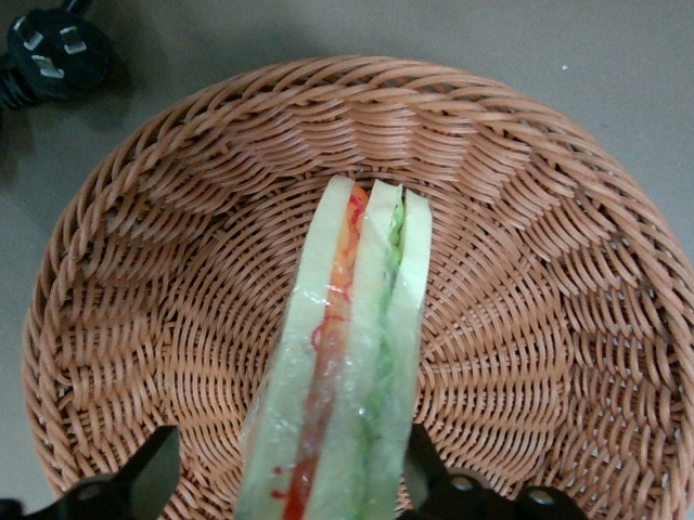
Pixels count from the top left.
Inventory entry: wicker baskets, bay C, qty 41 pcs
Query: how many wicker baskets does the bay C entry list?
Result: The entry lists 41 pcs.
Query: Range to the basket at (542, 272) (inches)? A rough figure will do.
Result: ~8 in
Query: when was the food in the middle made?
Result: I can't tell from the photo when it was made.
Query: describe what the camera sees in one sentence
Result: A wrapped sandwich with red and green fillings sits in a round brown wicker basket, with black gripper fingers at the bottom edge and a black plug-like object at the top left.
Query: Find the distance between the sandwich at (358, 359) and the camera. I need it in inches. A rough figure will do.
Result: ~6 in
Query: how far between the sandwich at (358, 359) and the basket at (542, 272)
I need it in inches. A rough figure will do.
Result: ~4 in
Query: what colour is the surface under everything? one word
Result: Grey
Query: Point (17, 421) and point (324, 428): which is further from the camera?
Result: Point (17, 421)
